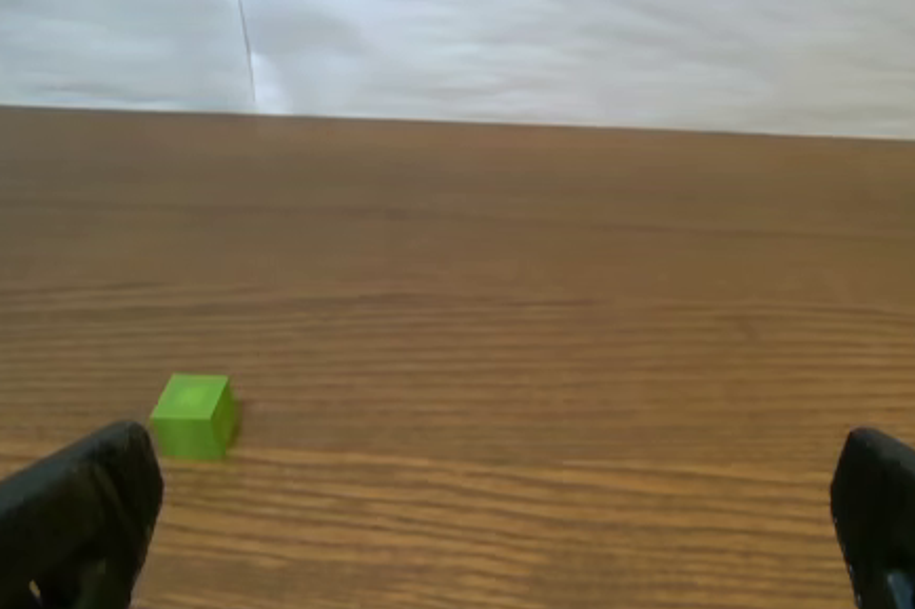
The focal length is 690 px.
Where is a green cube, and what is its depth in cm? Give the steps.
Position in the image: (192, 422)
Edge pixels: (150, 417), (237, 417)
Size in the image = 237 - 150 = 87 px
Actual size ≈ 3.6 cm
Depth = focal length × actual size / size in the image = 690 × 3.6 / 87 = 28.6 cm
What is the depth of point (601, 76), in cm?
60.7
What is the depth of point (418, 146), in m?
0.587
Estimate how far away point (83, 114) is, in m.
0.623
